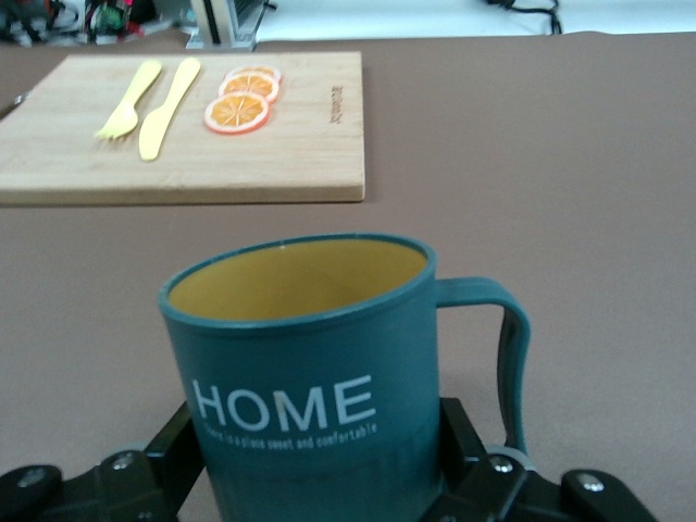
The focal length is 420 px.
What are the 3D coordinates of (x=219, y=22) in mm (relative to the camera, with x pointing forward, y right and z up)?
(497, -158, 290)

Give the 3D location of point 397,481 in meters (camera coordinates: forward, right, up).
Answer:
(0.115, 0.013, -0.059)

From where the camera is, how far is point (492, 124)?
38.8cm

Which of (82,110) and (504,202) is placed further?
(82,110)

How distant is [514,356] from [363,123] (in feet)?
0.974

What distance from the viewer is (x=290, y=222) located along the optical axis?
0.302 meters

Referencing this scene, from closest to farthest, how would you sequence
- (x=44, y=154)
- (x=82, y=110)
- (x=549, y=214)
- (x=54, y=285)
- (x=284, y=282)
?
1. (x=284, y=282)
2. (x=54, y=285)
3. (x=549, y=214)
4. (x=44, y=154)
5. (x=82, y=110)

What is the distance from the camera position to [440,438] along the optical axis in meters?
0.140

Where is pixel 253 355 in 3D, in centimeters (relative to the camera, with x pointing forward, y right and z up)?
(9.6, -2.2, -2.0)

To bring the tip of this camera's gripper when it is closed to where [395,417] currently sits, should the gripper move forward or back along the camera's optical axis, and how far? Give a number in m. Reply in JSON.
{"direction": "back", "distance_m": 0.055}

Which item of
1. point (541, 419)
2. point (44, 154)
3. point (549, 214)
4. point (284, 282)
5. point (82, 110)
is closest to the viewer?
point (284, 282)

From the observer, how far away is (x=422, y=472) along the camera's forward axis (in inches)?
4.80

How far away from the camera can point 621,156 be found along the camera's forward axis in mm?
350

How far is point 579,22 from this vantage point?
0.559 meters

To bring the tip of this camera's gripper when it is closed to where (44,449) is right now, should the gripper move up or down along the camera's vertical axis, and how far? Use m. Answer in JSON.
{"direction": "down", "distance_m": 0.025}

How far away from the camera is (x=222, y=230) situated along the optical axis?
298 millimetres

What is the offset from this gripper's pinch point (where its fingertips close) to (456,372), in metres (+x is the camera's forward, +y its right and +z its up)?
(0.056, 0.065, 0.006)

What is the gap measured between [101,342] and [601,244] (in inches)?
12.55

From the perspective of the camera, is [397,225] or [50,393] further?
[397,225]

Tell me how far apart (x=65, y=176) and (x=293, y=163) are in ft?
0.573

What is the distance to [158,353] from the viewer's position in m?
0.231

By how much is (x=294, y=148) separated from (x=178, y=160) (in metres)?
0.091

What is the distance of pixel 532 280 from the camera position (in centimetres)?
26.2

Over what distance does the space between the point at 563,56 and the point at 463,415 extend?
19.96 inches

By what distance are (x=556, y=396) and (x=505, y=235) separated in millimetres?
117

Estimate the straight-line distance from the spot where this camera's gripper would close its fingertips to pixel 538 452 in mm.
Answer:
103

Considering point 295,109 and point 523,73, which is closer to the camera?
point 295,109
